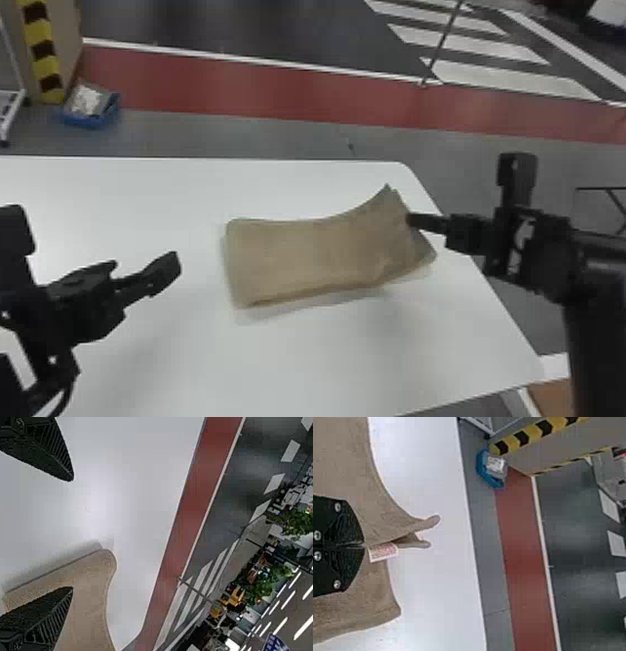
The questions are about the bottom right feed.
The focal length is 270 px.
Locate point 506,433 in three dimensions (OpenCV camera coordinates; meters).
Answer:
(0.303, -0.833, 2.245)

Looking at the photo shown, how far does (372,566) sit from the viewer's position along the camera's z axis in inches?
12.84

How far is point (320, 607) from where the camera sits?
0.887 ft

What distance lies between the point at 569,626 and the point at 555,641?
0.50 metres

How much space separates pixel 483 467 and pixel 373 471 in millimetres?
1832

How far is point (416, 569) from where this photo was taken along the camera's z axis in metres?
0.39

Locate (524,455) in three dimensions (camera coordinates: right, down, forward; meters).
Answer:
(0.489, -0.701, 2.424)

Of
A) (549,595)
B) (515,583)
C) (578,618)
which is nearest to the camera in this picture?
(515,583)

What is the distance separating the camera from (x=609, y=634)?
14.847 feet

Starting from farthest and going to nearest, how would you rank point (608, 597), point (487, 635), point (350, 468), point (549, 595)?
point (608, 597)
point (549, 595)
point (487, 635)
point (350, 468)

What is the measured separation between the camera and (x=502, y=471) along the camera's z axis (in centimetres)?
217.2

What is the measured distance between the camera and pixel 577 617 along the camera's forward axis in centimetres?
341.6

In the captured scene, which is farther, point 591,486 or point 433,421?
point 591,486

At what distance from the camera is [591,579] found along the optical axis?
4269mm

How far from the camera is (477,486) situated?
2100 mm

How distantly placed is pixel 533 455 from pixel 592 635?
2767mm

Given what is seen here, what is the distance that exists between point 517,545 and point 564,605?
1.17 m

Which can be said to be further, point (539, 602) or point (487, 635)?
point (539, 602)

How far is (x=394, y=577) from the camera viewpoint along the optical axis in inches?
13.98

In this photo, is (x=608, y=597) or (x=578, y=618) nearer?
(x=578, y=618)

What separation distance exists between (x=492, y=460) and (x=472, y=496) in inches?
14.64

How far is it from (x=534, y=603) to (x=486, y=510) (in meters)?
1.04

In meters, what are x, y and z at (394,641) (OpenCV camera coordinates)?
(-0.098, 0.140, 0.332)
